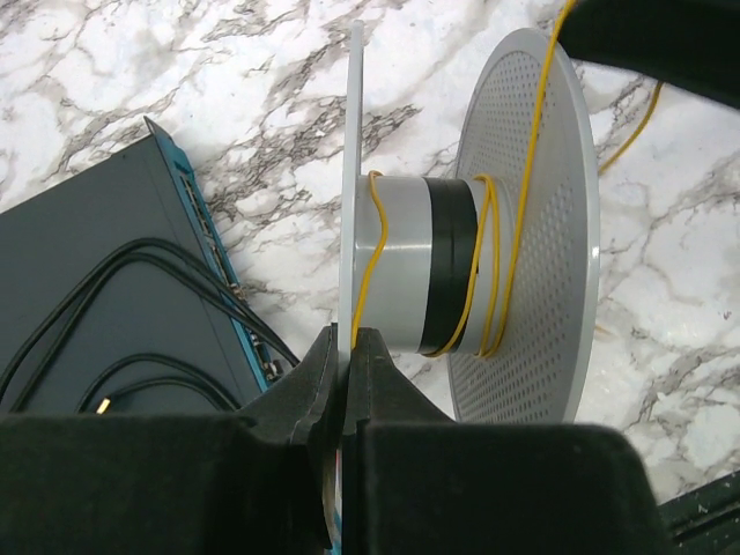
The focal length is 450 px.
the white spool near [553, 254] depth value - 13.8cm
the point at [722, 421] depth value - 35.0cm
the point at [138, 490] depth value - 3.2cm
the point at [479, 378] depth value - 20.4cm
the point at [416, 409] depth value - 8.1cm
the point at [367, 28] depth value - 41.2cm
